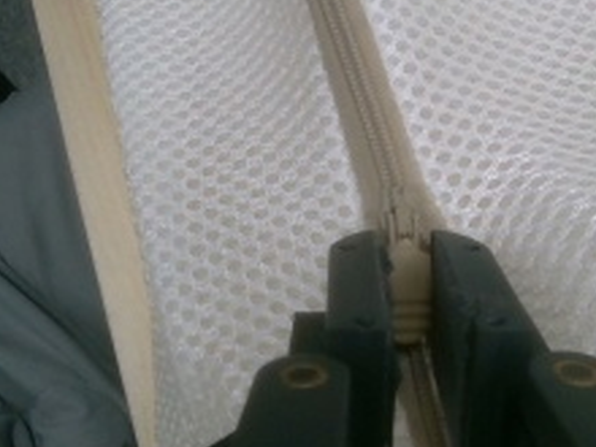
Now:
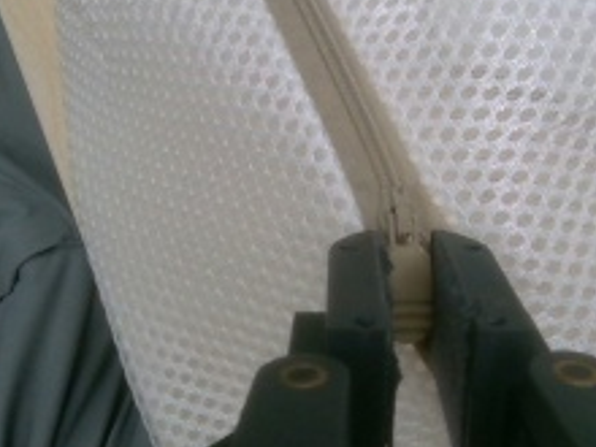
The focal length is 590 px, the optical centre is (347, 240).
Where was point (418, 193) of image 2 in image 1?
moved
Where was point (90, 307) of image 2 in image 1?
out of view
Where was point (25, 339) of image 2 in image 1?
out of view
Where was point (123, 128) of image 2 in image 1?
out of view
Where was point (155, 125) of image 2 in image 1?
out of view
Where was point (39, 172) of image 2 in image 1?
[103, 355]
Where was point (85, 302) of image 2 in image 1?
out of view
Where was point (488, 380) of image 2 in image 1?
on the gripper
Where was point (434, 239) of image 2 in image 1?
on the gripper
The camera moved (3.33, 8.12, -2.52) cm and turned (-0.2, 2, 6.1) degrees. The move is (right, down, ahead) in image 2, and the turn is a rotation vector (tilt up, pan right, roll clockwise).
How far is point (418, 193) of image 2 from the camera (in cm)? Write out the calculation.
Same point in image 1: it moved, so can't triangulate
Depth by eye ≈ 11.0 cm
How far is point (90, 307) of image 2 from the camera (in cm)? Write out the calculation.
Same point in image 1: out of view, so can't triangulate
Depth by eye ≈ 22.7 cm
